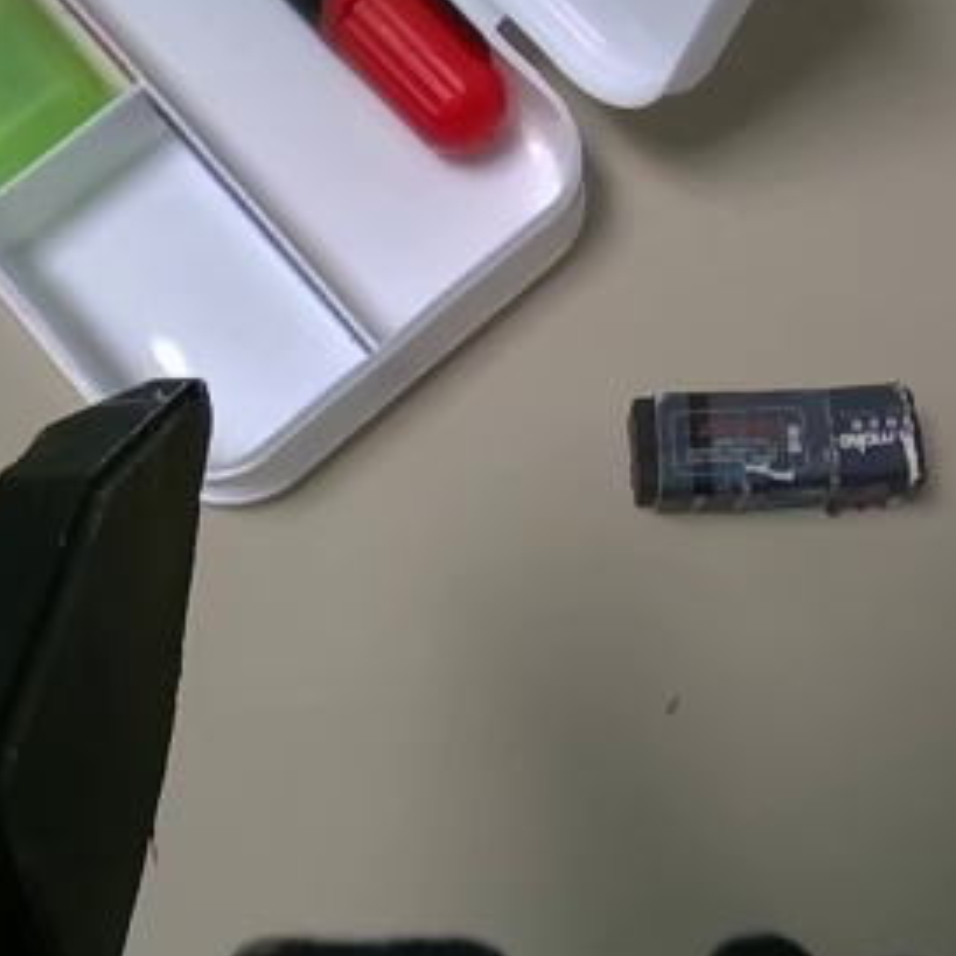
[request] Do you know how wide the tiny dark clip at (786, 449) is? Give it in mm.
[reply] ~18 mm
[request] Give the true size of the tiny dark clip at (786, 449) along its longest axis. Give it in mm.
[reply] ~42 mm
[request] Depth of the tiny dark clip at (786, 449) from the viewer? Give it in mm.
[reply] ~202 mm
